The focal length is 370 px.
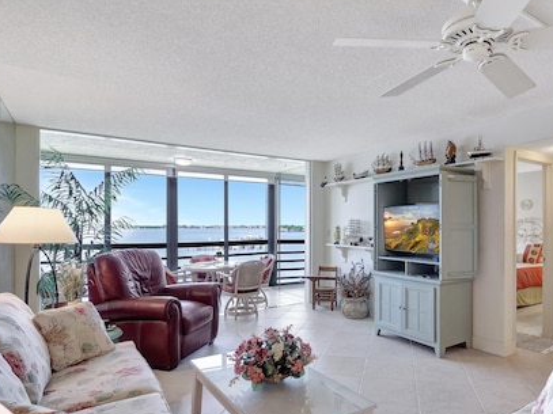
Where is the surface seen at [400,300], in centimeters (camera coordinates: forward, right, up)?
(392, 138, -104)

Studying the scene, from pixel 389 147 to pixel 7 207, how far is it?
4189 millimetres

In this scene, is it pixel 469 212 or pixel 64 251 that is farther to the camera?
pixel 64 251

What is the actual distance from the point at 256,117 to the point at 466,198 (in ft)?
7.49

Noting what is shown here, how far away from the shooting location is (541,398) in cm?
141

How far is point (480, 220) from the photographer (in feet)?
12.0

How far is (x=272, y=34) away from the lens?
2.19 meters

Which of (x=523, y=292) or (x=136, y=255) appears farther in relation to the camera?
(x=523, y=292)

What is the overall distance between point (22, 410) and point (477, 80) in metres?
3.05

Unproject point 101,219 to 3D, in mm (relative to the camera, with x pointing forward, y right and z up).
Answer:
(5640, -2382, -196)

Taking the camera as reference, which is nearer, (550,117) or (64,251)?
(550,117)

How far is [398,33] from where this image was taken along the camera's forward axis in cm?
206

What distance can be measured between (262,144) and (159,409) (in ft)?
12.3

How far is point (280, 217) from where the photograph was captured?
321 inches

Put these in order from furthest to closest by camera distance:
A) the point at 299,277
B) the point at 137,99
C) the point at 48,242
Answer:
1. the point at 299,277
2. the point at 137,99
3. the point at 48,242

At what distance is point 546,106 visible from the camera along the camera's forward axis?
10.1 feet

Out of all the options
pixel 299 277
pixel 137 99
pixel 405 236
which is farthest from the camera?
pixel 299 277

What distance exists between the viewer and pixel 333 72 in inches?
104

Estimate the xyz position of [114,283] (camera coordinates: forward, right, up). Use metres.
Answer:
(3.69, -1.47, -0.72)

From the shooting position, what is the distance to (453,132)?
399 cm

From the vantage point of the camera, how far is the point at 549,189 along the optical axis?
3.81 metres

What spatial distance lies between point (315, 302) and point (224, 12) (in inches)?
180

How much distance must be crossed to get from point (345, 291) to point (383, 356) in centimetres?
171
